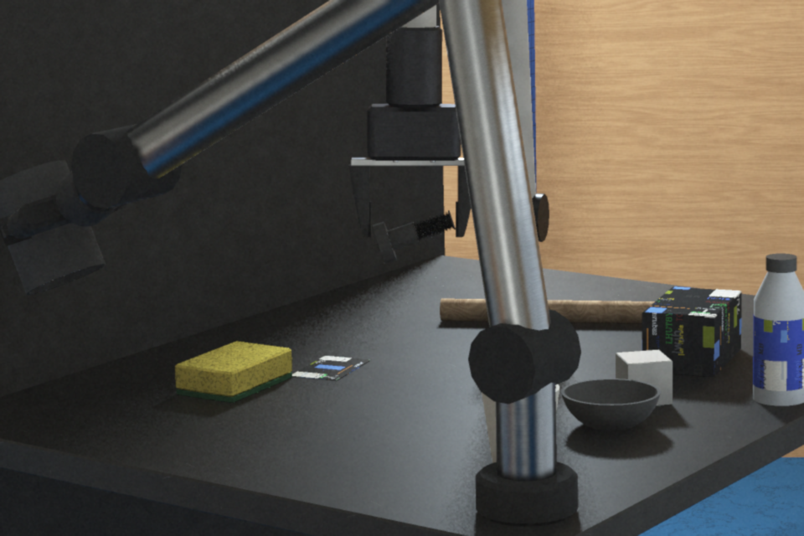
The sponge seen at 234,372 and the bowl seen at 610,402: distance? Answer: 0.38 m
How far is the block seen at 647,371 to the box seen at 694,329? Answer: 0.13 m
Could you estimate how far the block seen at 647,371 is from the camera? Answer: 2.33 m
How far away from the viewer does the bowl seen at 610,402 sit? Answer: 2.31 m
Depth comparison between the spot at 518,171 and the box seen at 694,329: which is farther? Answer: the box seen at 694,329
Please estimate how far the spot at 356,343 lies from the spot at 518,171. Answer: 0.68 m
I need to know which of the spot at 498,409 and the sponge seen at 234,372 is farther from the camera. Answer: the sponge seen at 234,372
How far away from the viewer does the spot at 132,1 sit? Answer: 2.53 m
